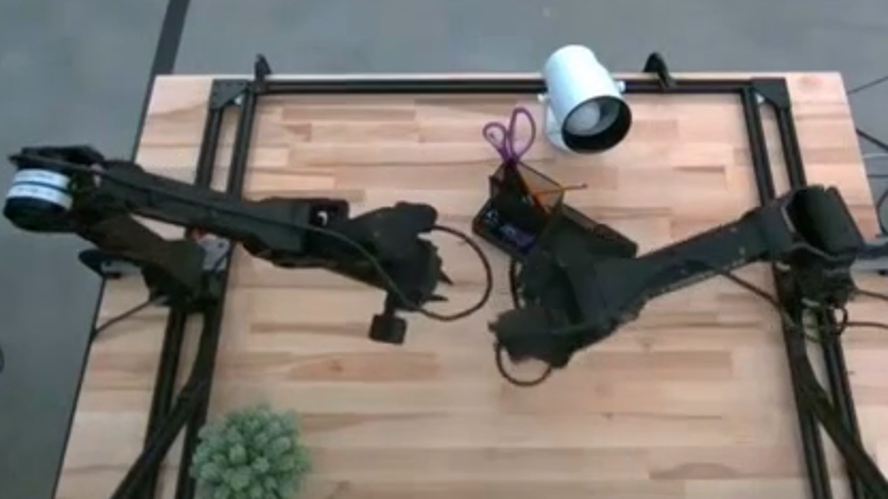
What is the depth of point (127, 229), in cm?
80.7
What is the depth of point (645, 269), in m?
0.673
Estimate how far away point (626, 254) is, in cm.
84.3
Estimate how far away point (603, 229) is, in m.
0.844
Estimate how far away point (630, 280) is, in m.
0.671
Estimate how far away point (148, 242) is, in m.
0.846
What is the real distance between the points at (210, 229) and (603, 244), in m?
0.457
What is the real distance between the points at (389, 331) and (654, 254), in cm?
35.2
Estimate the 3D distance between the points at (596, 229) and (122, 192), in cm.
53.2
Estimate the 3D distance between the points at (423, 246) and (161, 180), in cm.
30.1
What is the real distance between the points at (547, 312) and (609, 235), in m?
0.159
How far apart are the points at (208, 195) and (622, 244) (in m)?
0.485
